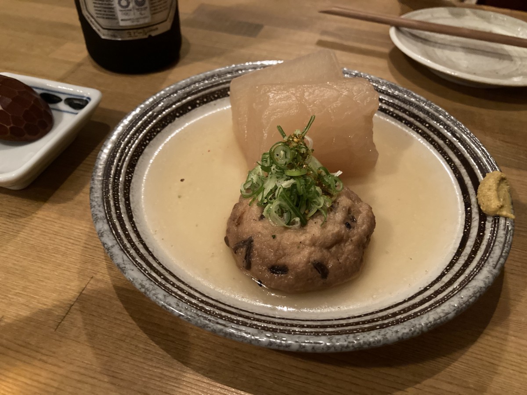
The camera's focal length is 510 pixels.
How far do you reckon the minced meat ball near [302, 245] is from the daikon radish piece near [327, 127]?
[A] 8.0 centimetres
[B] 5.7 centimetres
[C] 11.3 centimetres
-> A
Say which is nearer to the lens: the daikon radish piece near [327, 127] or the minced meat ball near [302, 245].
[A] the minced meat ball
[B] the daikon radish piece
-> A
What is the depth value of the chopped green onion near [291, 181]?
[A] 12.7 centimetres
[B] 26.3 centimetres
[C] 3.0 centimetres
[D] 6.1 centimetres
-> B
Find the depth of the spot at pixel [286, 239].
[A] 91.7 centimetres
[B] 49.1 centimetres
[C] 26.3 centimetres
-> C
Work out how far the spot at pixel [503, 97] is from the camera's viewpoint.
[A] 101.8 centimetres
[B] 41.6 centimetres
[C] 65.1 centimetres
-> B
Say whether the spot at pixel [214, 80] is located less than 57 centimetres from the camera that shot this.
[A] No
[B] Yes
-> B
